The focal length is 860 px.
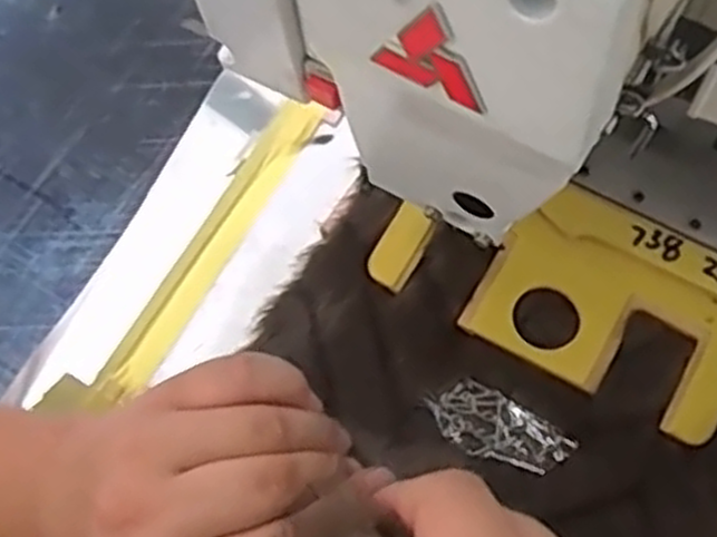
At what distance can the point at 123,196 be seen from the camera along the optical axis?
1.545 ft

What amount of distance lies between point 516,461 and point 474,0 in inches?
9.40

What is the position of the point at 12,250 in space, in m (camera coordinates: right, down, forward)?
(-0.186, -0.010, 0.466)

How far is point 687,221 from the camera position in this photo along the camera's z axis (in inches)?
16.59

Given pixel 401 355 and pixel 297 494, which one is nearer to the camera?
pixel 297 494

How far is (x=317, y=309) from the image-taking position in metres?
0.424

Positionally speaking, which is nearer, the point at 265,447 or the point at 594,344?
the point at 265,447

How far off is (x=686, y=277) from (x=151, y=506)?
27.9 centimetres

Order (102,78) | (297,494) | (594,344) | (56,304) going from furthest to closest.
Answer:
1. (102,78)
2. (56,304)
3. (594,344)
4. (297,494)

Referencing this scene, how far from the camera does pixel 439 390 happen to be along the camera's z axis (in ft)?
1.350

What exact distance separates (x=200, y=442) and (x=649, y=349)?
232 mm

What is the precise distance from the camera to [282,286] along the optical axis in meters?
0.434

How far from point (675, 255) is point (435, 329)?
0.123 metres

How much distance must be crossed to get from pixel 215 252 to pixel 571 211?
0.187 metres

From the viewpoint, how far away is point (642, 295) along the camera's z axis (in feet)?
1.371

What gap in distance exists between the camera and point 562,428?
39.4cm

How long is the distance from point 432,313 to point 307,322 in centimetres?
6.2

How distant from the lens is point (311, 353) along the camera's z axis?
41.6cm

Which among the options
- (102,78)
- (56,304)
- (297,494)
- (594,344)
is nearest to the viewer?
(297,494)

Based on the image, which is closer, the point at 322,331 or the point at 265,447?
the point at 265,447

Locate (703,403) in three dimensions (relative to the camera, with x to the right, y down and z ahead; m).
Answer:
(0.160, 0.063, 0.394)

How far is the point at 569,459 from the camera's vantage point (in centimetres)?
38.8

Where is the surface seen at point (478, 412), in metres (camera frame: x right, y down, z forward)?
(0.058, 0.069, 0.409)
